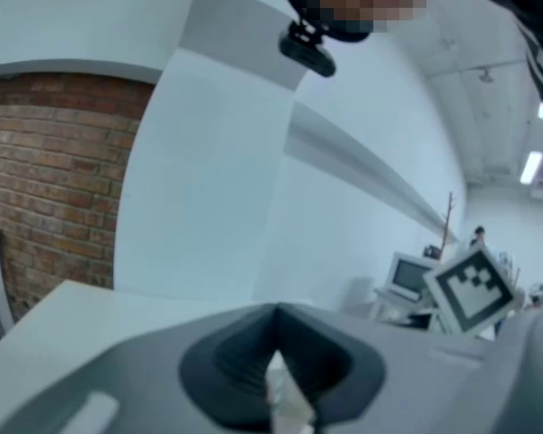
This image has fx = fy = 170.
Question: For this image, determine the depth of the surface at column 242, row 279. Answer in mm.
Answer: I'd estimate 494 mm.

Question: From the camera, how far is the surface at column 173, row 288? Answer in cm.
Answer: Estimated at 41.4 cm.

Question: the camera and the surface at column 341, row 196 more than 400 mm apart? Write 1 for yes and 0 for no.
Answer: 1

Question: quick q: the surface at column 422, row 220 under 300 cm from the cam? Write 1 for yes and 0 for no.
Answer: 1

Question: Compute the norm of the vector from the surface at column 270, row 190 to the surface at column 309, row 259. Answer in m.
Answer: About 0.478 m, straight-line.

